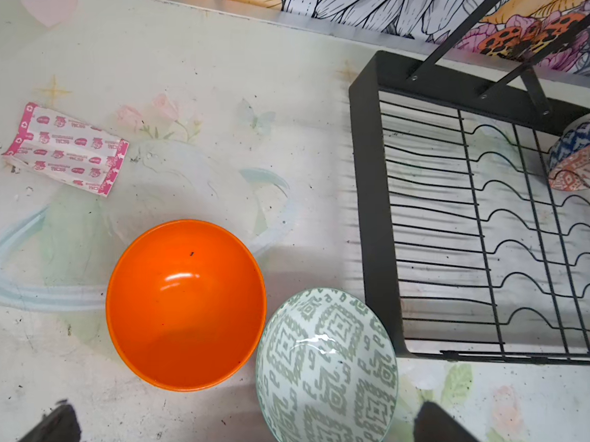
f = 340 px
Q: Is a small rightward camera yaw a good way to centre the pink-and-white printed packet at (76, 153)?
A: no
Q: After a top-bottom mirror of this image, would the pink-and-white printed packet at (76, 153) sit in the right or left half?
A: left
